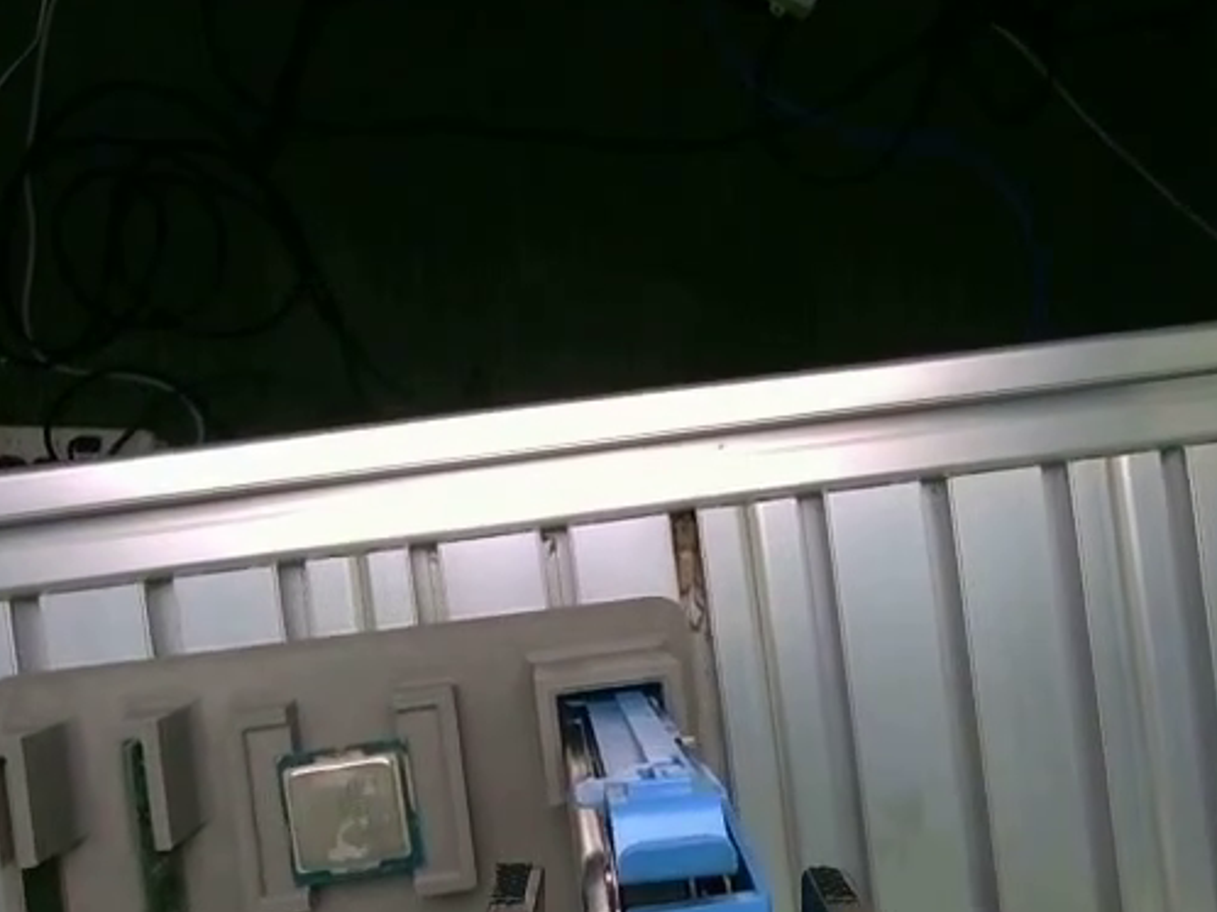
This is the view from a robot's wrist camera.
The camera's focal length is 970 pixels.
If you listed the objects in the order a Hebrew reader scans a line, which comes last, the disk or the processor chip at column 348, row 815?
the processor chip
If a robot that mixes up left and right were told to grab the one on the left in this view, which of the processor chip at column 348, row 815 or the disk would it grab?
the disk
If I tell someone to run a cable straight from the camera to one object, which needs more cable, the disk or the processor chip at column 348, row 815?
the processor chip
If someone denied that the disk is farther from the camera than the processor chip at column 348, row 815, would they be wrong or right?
right
